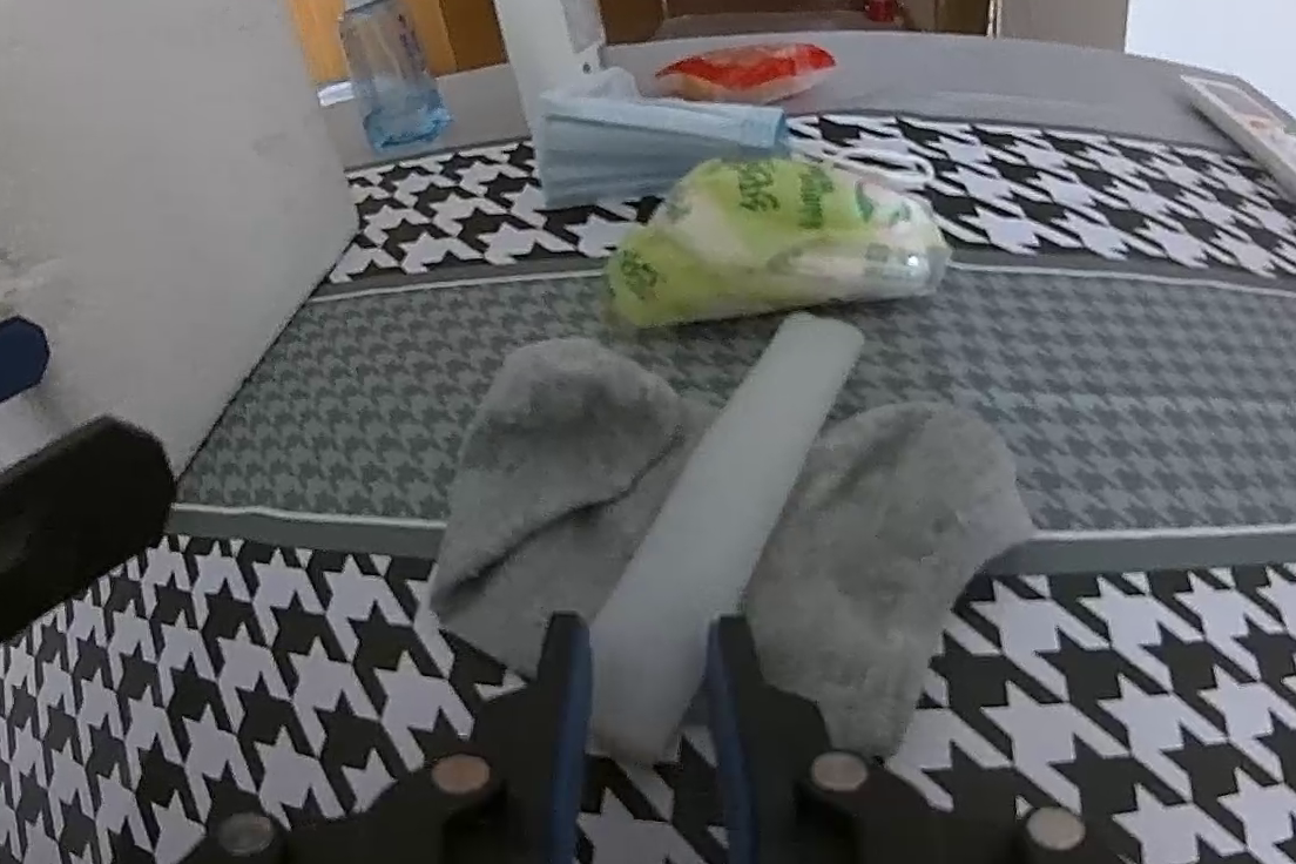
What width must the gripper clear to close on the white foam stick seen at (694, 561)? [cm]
Around 2.0 centimetres across.
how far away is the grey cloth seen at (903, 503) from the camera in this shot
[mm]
138 millimetres or so.
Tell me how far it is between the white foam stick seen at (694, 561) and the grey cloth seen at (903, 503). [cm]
The distance is about 4.5 centimetres.
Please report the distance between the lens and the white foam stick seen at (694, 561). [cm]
12.8 centimetres from the camera.
